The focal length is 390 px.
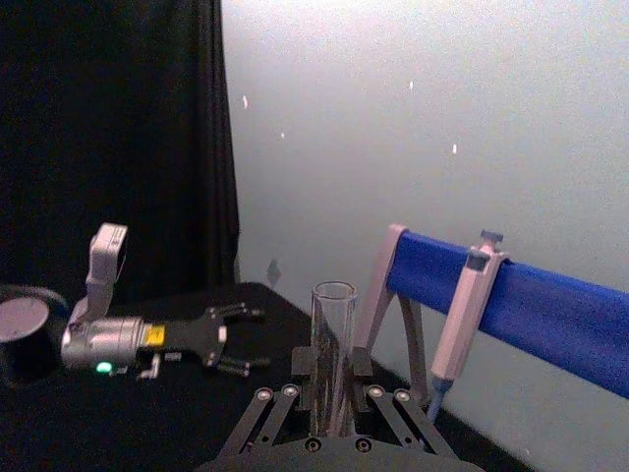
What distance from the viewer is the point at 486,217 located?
0.468 m

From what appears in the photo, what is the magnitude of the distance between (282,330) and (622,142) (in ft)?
1.977

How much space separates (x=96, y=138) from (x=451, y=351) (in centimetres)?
91.8

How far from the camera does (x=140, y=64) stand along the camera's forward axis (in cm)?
93.5

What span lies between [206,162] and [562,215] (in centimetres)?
87.1

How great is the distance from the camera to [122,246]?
1.206 feet

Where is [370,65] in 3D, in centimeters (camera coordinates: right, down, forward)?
(8.9, -26.5, 59.7)

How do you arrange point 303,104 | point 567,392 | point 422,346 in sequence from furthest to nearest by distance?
point 303,104
point 422,346
point 567,392

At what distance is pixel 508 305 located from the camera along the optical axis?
1.083 ft

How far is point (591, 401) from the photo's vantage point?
1.299 ft

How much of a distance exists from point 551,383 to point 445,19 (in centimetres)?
44.9

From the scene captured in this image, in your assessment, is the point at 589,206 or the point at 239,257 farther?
the point at 239,257

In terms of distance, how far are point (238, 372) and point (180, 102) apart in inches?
31.59

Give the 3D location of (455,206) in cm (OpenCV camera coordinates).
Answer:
(18.7, -3.8, 50.4)

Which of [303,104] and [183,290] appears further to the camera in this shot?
[183,290]

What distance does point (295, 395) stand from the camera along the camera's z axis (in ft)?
0.442

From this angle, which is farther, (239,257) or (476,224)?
(239,257)

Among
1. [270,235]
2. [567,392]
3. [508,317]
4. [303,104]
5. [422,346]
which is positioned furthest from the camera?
[270,235]

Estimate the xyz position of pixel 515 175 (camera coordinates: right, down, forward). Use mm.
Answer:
(228, -68, 431)

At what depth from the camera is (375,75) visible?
58.8 centimetres

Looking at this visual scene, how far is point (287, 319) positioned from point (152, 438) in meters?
0.376

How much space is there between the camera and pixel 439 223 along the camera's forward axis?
52.7 centimetres

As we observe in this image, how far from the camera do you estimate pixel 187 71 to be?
3.283 feet
